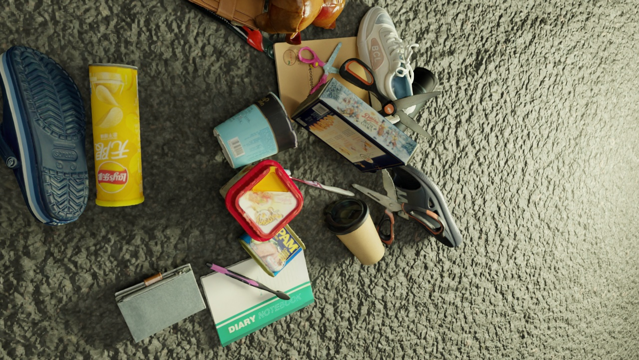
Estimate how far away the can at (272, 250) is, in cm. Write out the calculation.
Edge pixels: (242, 234), (277, 274)
Physical size across the view ≈ 9.8 cm
Size in the image = √((277 - 242)² + (274 - 234)²) = 53 px
Focal length ≈ 460 px
Depth = focal length · physical size / size in the image = 460 · 9.8 / 53 = 85.1 cm
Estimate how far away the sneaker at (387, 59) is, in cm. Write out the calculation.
Edge pixels: (357, 34), (413, 94)
Physical size across the view ≈ 15.8 cm
Size in the image = √((413 - 357)² + (94 - 34)²) = 82 px
Depth = focal length · physical size / size in the image = 460 · 15.8 / 82 = 88.6 cm
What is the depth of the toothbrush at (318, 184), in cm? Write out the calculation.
Edge pixels: (286, 172), (353, 196)
Physical size across the view ≈ 14.5 cm
Size in the image = √((353 - 286)² + (196 - 172)²) = 71 px
Depth = focal length · physical size / size in the image = 460 · 14.5 / 71 = 93.9 cm
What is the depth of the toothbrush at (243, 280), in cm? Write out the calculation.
Edge pixels: (205, 263), (289, 298)
Physical size across the view ≈ 17.4 cm
Size in the image = √((289 - 205)² + (298 - 263)²) = 91 px
Depth = focal length · physical size / size in the image = 460 · 17.4 / 91 = 88.0 cm
